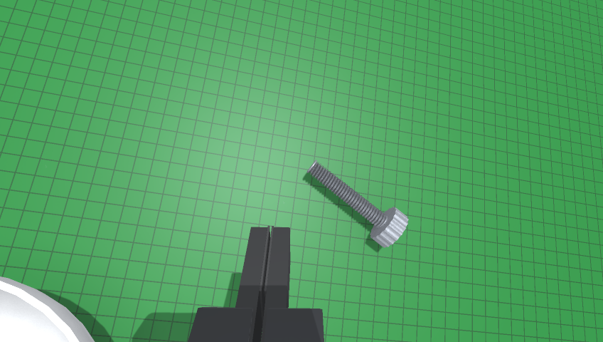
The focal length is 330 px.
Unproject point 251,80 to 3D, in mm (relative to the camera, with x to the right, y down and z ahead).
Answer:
(-40, -72, 263)

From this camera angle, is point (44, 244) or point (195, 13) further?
point (195, 13)

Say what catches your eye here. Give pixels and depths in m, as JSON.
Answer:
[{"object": "bolt", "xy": [383, 222], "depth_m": 0.239}]

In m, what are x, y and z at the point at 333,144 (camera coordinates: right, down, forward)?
(0.026, -0.021, 0.265)

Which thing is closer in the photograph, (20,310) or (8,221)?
(20,310)

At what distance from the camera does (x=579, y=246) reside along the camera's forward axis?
291 millimetres

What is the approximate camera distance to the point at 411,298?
25.1cm

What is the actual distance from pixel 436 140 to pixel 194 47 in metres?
0.213

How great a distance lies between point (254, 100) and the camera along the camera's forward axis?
0.260m

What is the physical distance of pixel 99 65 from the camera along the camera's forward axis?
0.795 ft

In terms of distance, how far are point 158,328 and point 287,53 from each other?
22.4 cm

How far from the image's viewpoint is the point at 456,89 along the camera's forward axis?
30.0 cm

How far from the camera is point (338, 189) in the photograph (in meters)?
0.239

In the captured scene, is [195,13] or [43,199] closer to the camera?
[43,199]

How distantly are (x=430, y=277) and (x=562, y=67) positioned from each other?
257 mm

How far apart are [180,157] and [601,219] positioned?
370 mm

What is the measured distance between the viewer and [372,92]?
282 millimetres

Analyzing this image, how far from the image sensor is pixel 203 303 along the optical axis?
0.730ft
